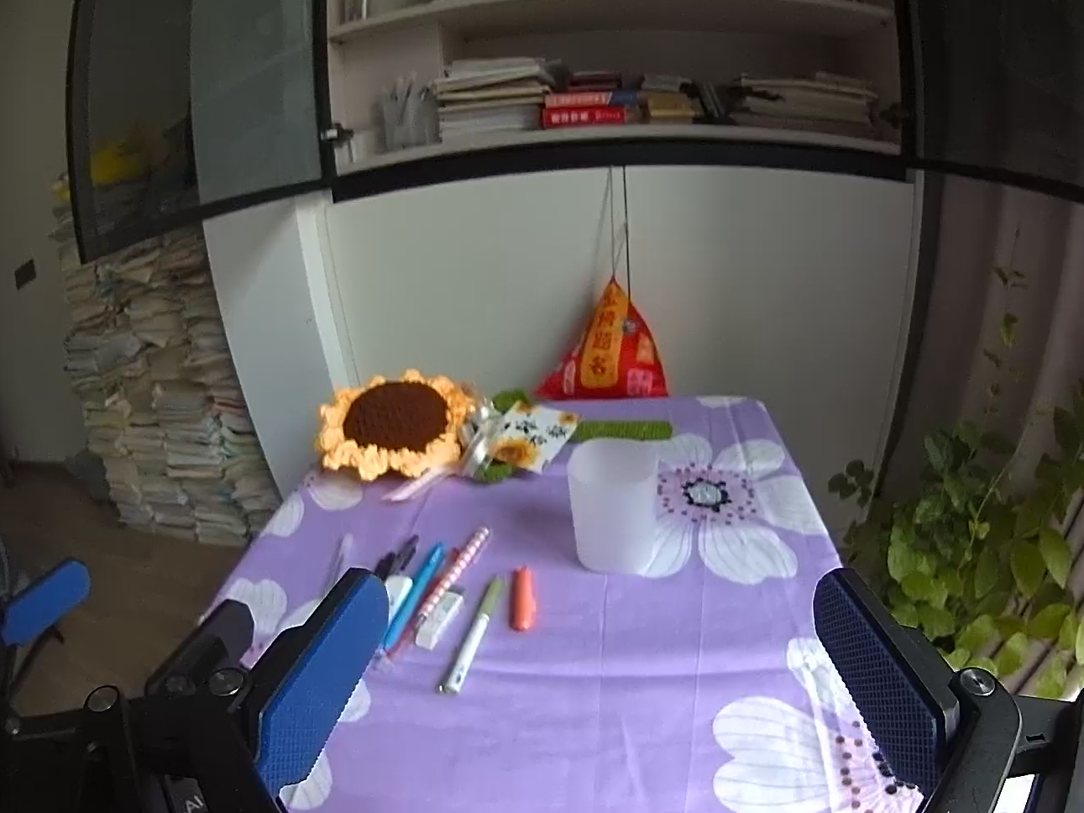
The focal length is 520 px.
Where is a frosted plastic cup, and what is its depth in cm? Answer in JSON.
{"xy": [623, 468], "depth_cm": 42.9}
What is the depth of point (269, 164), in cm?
66.3
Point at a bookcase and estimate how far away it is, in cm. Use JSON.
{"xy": [693, 31], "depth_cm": 86.7}
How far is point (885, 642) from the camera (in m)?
0.079
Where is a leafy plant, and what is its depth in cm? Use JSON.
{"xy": [968, 558], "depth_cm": 52.7}
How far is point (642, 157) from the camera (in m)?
0.748
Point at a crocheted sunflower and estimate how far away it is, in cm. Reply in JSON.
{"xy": [385, 426], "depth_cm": 54.5}
